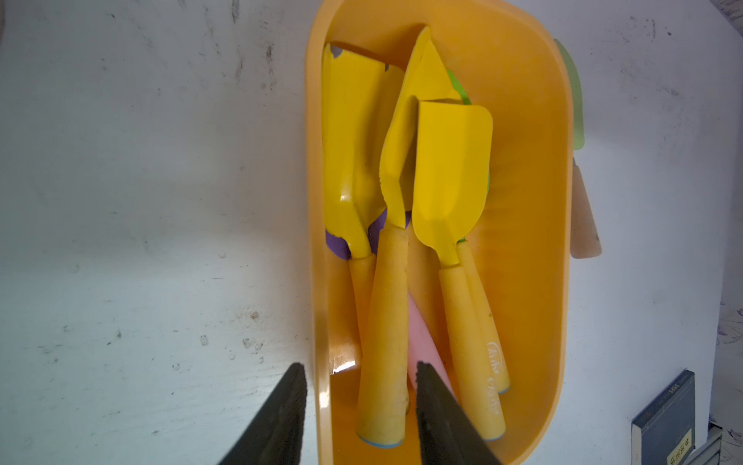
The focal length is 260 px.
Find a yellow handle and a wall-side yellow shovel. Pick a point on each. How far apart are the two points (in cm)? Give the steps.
Yellow handle: at (478, 391), depth ≈ 16.7 cm
Wall-side yellow shovel: at (455, 128), depth ≈ 15.2 cm
Difference in the image plane ≈ 15.4 cm
Depth difference = 16.7 − 15.2 = 1.5 cm
Total distance = √(difference in the image plane² + depth difference²) = √(15.4² + 1.5²) = 15.5 cm
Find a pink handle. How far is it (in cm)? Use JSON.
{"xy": [422, 347], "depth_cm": 16.7}
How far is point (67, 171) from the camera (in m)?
0.119
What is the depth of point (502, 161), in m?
0.204
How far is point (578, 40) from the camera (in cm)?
26.6
